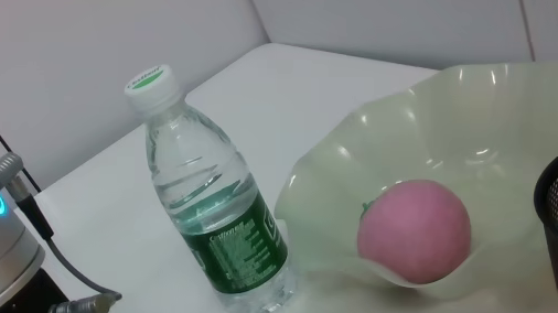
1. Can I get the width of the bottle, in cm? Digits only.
5.9
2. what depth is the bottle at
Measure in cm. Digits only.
41.1
